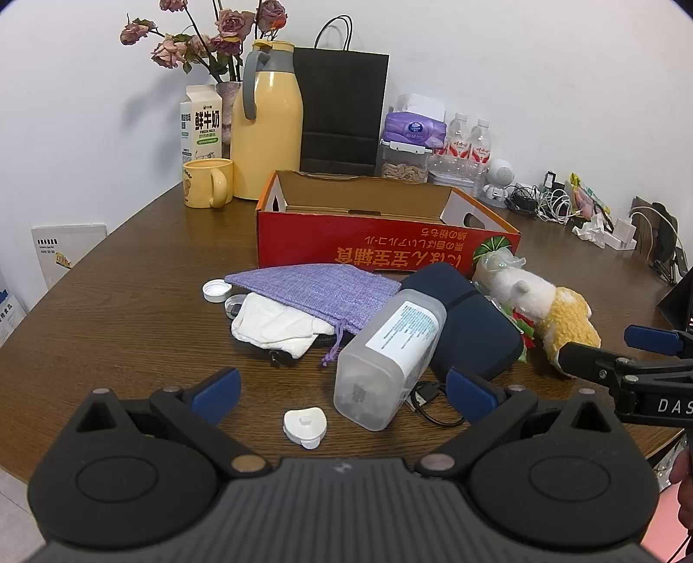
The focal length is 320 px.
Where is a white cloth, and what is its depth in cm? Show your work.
Pixel: (272, 325)
Opposite edges: (237, 313), (313, 342)
Apparent size = √((313 - 237)² + (342 - 313)²) = 81 px
Physical size ≈ 6.2 cm
Distance = focal length × physical size / apparent size = 320 × 6.2 / 81 = 24.5 cm
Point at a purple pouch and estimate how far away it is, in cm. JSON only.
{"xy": [321, 295], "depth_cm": 26.6}
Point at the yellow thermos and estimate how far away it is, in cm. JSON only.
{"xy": [266, 126], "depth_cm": 50.7}
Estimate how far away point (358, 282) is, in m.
0.296
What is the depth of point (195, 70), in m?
0.625
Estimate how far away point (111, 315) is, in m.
0.259
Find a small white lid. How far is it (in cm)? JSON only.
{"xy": [305, 426], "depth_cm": 18.7}
